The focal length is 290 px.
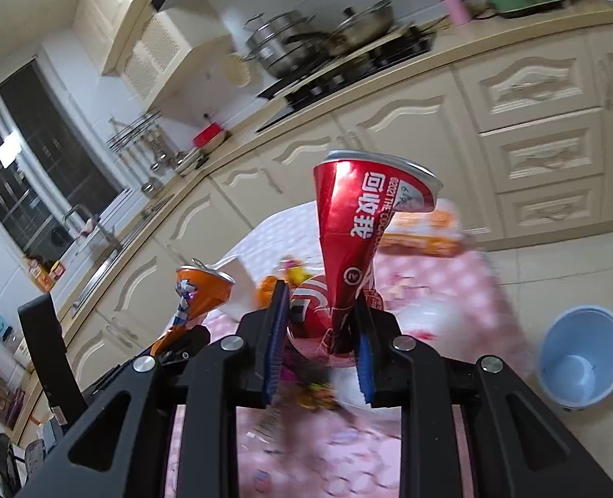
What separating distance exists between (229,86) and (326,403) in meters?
1.84

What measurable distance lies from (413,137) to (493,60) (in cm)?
34.5

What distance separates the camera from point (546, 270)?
0.78m

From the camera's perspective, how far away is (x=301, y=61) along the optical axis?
39.33 inches

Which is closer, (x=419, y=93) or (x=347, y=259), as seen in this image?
(x=347, y=259)

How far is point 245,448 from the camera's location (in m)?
0.25

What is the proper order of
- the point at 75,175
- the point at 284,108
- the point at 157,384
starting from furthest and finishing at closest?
the point at 75,175
the point at 284,108
the point at 157,384

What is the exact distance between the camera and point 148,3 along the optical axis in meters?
0.96

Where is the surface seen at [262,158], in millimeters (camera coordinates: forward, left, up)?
(1141, 181, 365)

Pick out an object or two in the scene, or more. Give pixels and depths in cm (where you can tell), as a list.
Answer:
- crushed red cola can [359, 240]: 9.0 cm
- pale blue bin [583, 359]
- orange snack wrapper [425, 231]: 27.6 cm

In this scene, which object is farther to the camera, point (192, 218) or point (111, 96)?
point (111, 96)

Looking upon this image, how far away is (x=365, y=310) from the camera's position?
0.10m

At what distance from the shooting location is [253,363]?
79 mm

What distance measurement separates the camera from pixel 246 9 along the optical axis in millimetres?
1126

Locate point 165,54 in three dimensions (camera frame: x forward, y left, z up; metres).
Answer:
(1.196, 0.797, 1.034)

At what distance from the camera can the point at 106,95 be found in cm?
143.0

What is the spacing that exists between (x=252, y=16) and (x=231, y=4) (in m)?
0.16

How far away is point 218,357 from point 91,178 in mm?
2066
